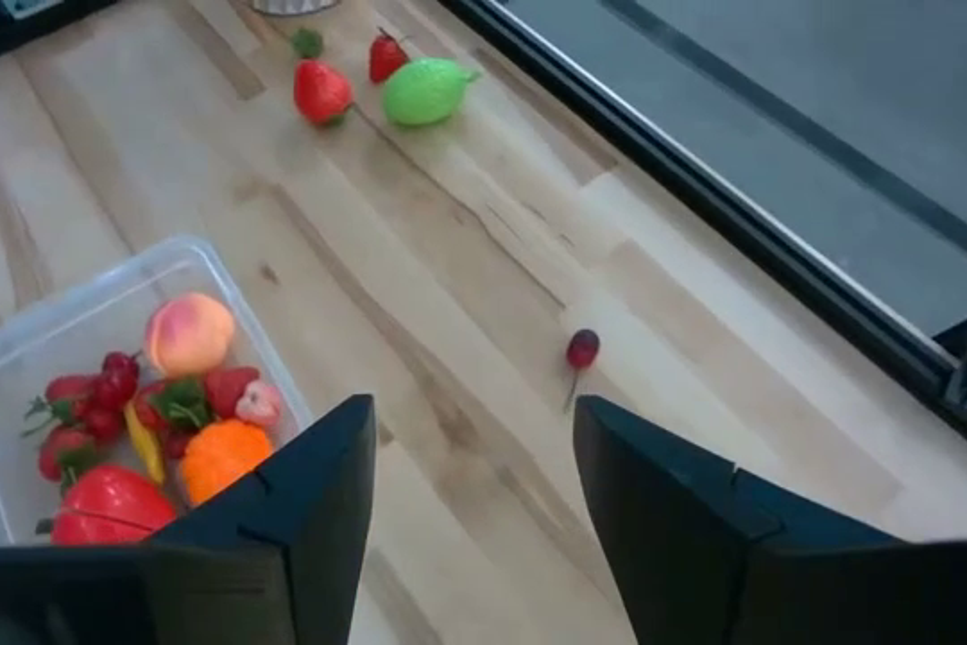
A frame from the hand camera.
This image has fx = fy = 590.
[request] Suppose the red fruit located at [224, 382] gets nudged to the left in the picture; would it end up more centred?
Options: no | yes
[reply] no
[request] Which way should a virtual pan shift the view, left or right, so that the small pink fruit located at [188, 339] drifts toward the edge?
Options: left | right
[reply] right
